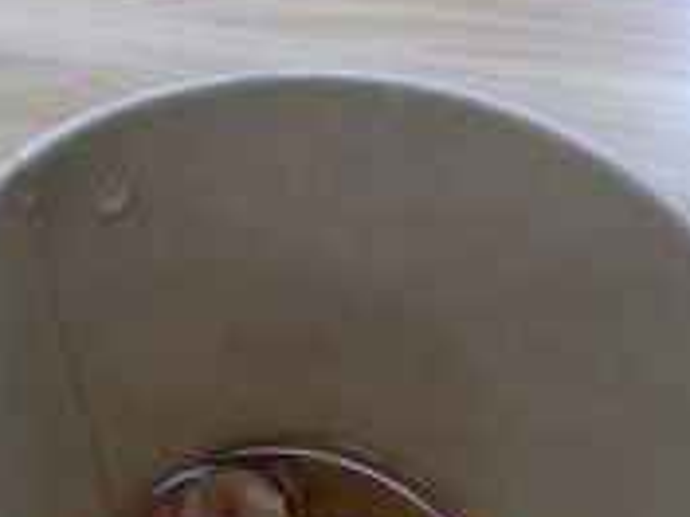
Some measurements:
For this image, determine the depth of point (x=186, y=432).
Close to 12.9 centimeters.

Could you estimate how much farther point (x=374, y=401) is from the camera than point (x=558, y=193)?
Approximately 3.7 centimeters.

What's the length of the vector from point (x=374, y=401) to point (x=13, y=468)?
That's roughly 6.1 centimeters.

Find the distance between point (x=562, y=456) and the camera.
The depth is 10.0 centimeters.

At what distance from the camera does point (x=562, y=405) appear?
It's 10.0 centimeters away.

